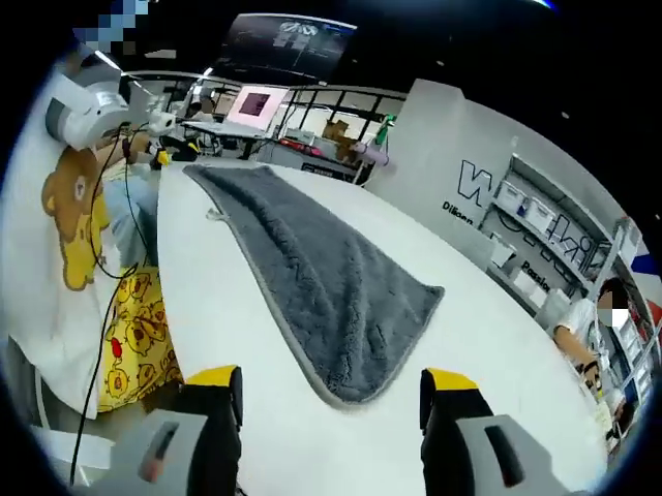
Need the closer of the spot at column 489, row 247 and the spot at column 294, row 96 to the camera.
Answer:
spot at column 489, row 247
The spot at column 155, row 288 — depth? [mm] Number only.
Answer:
359
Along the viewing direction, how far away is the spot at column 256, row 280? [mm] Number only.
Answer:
250
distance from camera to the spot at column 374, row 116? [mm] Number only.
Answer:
3206
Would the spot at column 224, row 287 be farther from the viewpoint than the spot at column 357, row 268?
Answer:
nope
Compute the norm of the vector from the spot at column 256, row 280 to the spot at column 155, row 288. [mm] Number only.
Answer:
315
